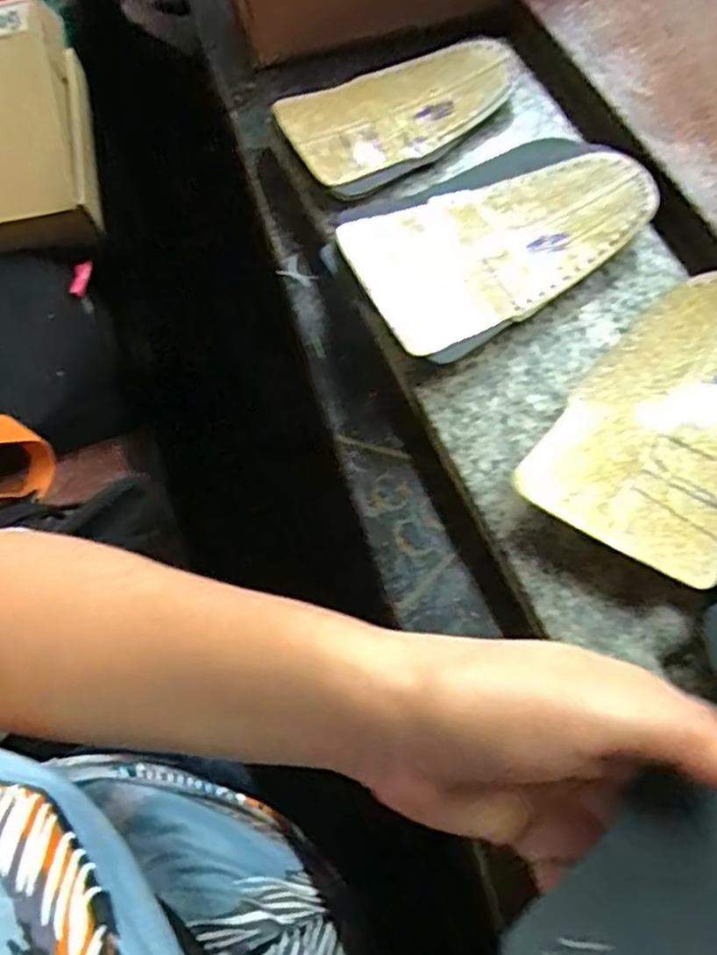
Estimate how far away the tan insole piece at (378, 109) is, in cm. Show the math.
Edge pixels: (287, 142), (511, 71)
Actual size ≈ 13.1 cm
Size in pixels = √((511 − 287)² + (142 − 71)²) = 235 px
Focal length ≈ 680 px
Depth = focal length × actual size ÷ size in pixels = 680 × 13.1 ÷ 235 = 37.9 cm
